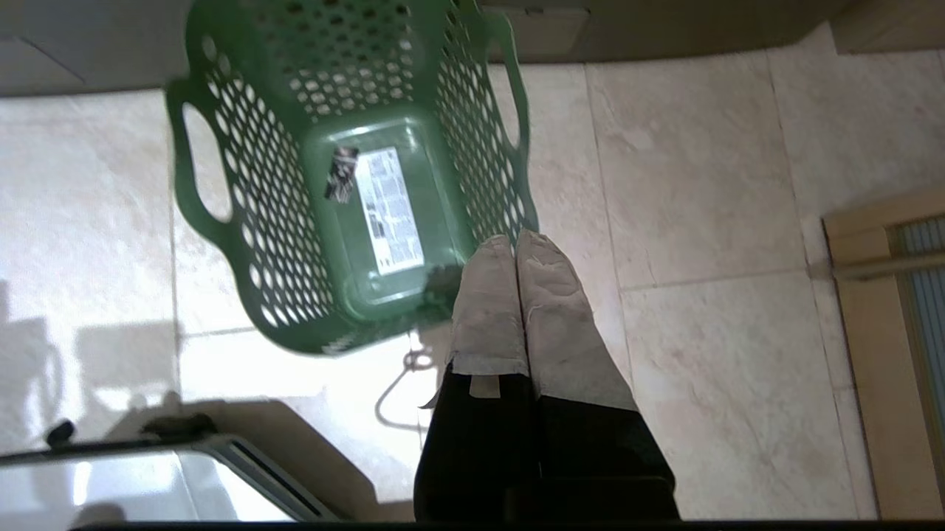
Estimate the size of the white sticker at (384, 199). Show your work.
True span: about 19.5 cm
Opposite edges: (372, 151), (402, 270)
Span in pixels = sqrt((402 - 372)^2 + (270 - 151)^2) = 123 px
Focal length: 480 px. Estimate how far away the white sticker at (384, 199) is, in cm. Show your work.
Depth = focal length * true span / span in pixels = 480 * 19.5 / 123 = 76.1 cm
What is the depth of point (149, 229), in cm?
70.9
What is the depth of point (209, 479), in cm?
44.1
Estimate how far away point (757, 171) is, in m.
0.807
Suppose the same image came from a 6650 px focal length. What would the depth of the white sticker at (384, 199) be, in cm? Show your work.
Depth = focal length * true span / span in pixels = 6650 * 19.5 / 123 = 1054.3 cm
